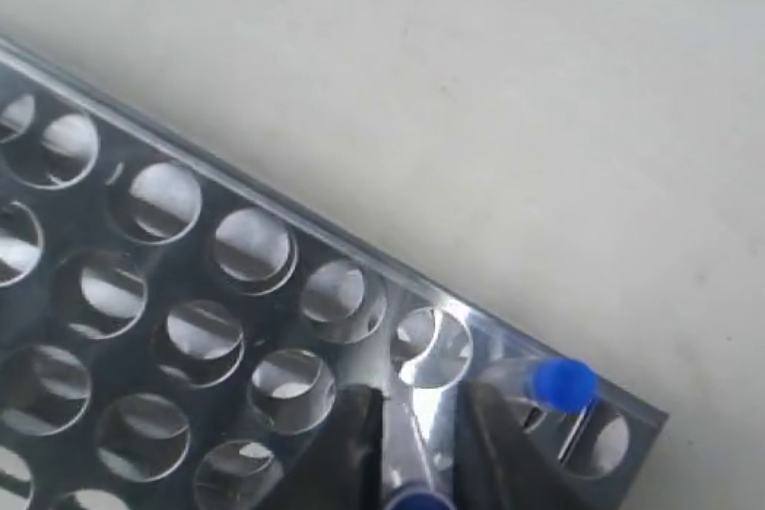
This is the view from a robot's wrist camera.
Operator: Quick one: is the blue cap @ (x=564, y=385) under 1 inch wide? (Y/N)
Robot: Y
